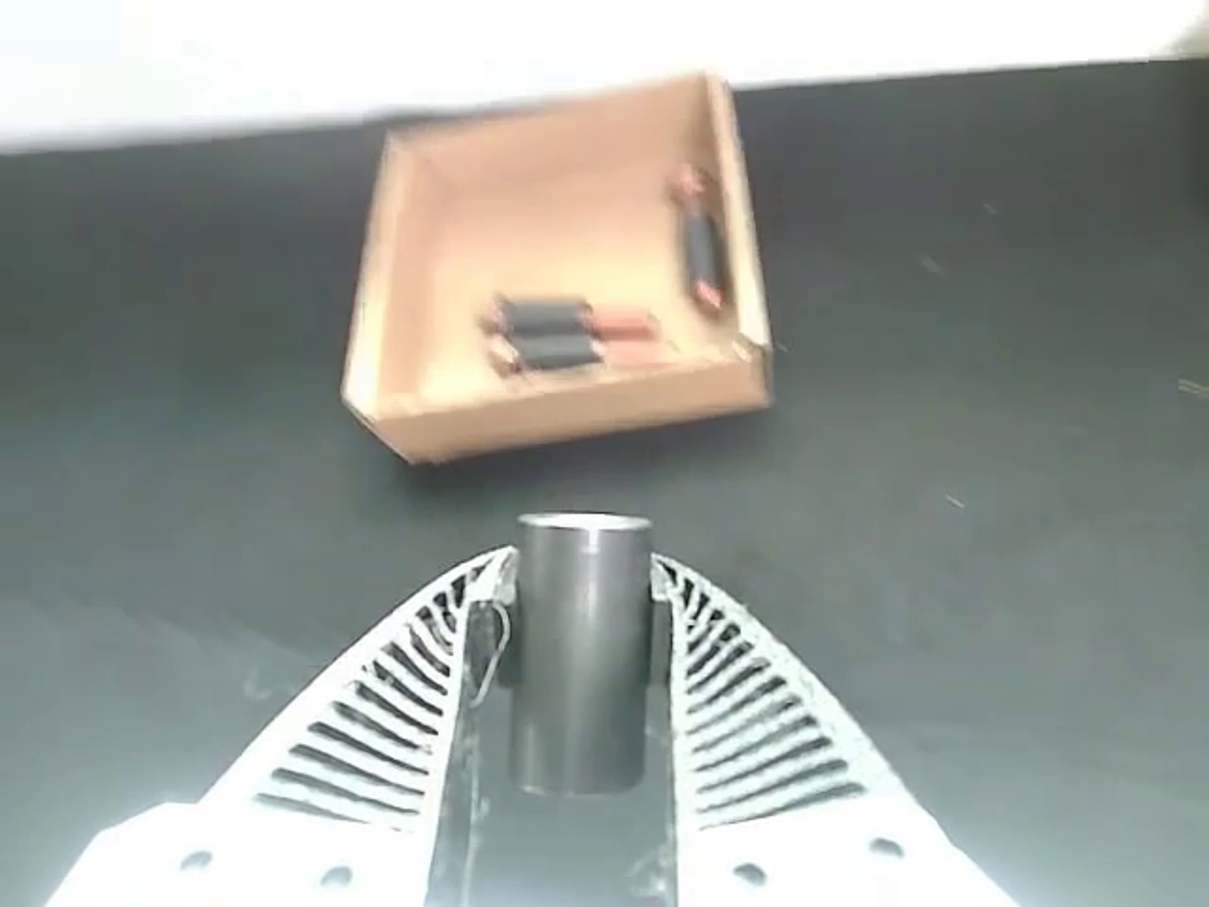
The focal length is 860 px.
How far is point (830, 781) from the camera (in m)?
0.09
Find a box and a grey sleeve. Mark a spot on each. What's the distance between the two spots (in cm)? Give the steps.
Box: at (512, 210), depth ≈ 43.4 cm
Grey sleeve: at (582, 662), depth ≈ 11.9 cm
Difference across the image ≈ 15.4 cm
Depth difference = 43.4 - 11.9 = 31.5 cm
Total distance = √(difference across the image² + depth difference²) = √(15.4² + 31.5²) = 35.1 cm
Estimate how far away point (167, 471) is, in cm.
42.8
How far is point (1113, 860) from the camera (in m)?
0.23
